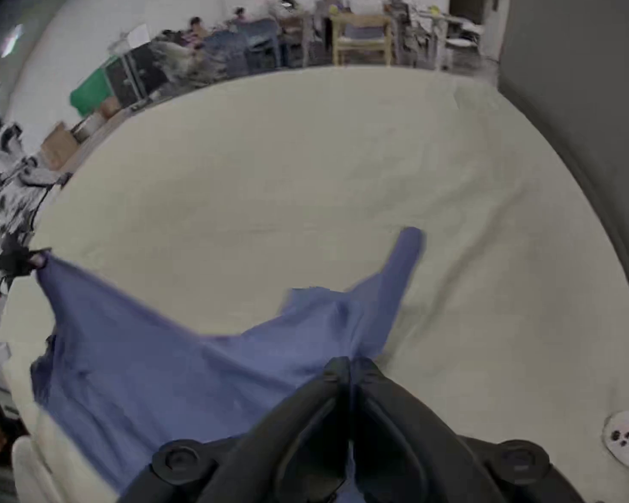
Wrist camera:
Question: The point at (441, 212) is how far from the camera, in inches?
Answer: 11.9 in.

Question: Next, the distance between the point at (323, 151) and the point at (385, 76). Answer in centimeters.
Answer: 55.1 cm.

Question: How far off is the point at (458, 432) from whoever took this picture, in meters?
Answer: 0.156 m.

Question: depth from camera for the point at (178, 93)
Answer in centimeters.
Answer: 312.1 cm.

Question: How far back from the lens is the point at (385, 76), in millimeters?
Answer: 687 mm.

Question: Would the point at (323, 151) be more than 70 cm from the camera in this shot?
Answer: No.

